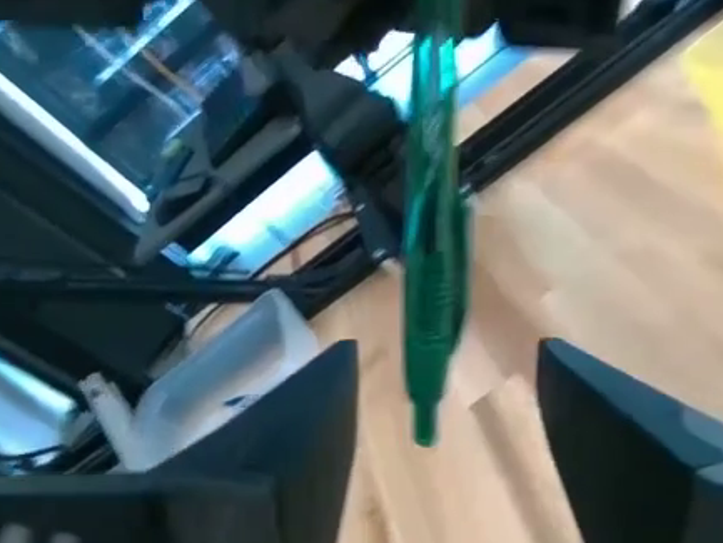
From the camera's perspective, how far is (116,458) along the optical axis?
66.0 centimetres

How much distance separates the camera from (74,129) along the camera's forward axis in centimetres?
336.3

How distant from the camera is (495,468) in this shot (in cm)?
34.9

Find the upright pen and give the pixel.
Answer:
(429, 243)

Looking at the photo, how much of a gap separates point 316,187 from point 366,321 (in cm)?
34.5

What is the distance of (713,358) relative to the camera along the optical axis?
30.2cm

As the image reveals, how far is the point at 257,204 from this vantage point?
92.2 centimetres

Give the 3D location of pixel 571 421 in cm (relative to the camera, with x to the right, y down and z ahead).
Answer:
(3.5, 2.5, 8.6)

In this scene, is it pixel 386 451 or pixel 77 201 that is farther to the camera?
pixel 77 201

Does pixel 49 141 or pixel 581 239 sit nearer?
pixel 581 239

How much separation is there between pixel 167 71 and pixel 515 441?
3.354 m

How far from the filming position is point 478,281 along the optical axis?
1.556 ft

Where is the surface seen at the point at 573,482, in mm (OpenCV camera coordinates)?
(35, 35, 87)

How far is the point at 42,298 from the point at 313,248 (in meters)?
0.299

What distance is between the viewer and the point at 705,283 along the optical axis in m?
0.335

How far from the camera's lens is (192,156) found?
109.8 cm

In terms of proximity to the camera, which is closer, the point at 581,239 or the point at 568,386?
the point at 568,386

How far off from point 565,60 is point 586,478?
2.021 ft
